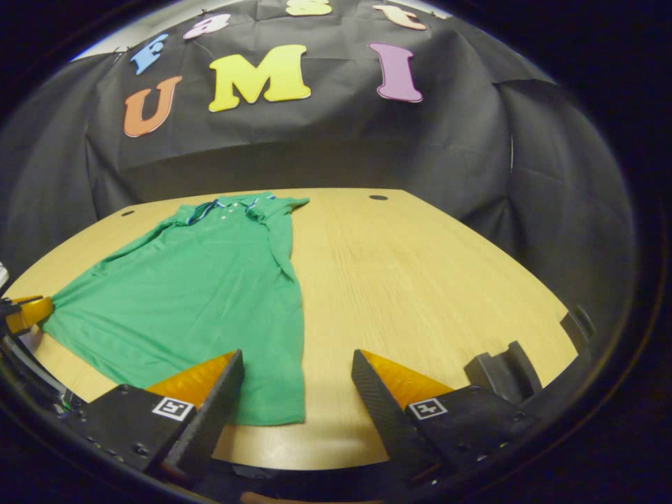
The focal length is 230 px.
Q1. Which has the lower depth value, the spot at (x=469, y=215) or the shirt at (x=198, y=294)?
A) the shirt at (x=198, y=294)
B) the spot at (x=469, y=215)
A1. A)

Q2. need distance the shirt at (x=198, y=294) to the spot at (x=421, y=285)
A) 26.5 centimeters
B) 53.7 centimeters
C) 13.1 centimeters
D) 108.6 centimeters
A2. A)

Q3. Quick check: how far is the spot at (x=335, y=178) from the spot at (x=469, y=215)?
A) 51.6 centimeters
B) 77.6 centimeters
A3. A)

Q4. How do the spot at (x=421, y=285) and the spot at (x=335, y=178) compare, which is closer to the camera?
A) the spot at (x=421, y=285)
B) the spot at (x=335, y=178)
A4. A)

